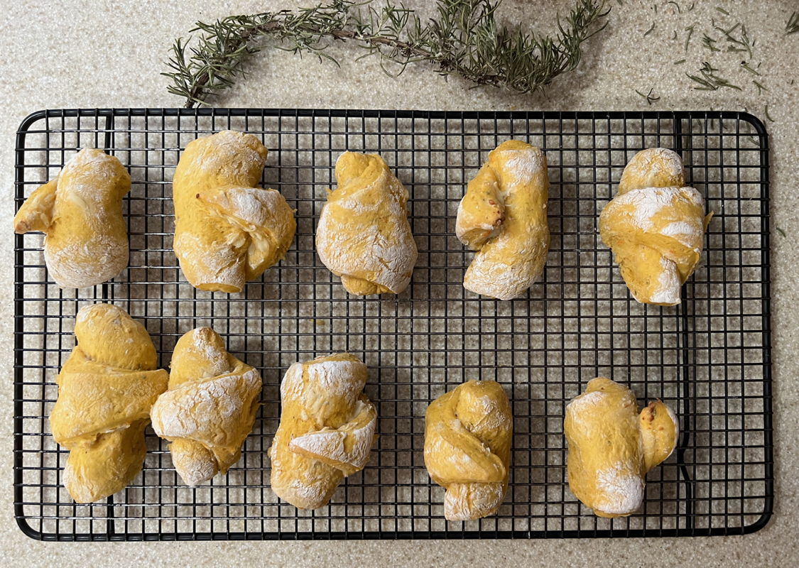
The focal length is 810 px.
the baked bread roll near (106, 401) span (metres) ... 0.11
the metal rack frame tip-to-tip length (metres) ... 0.44
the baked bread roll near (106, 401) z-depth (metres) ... 0.44
